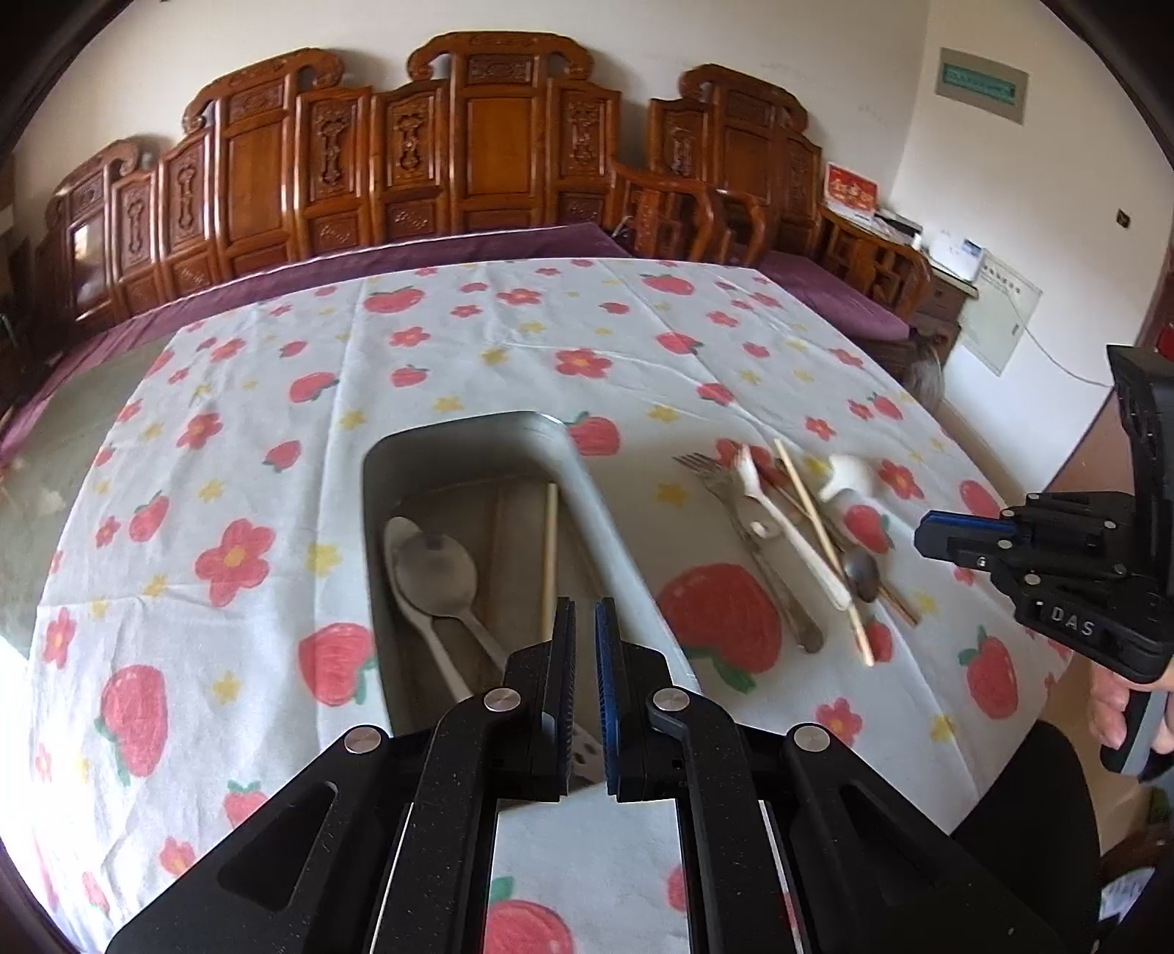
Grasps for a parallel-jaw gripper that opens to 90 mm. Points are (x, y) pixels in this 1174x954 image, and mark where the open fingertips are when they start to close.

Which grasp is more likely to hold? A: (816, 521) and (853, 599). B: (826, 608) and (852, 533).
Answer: B

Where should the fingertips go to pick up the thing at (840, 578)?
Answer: [[803, 575], [860, 542]]

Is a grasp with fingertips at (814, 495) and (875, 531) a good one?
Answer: No

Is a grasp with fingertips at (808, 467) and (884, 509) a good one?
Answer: Yes

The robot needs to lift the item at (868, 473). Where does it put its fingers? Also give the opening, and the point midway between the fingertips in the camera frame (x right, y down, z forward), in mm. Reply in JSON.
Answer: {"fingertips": [[826, 456], [862, 509]], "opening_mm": 62, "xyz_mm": [219, -15, 338]}

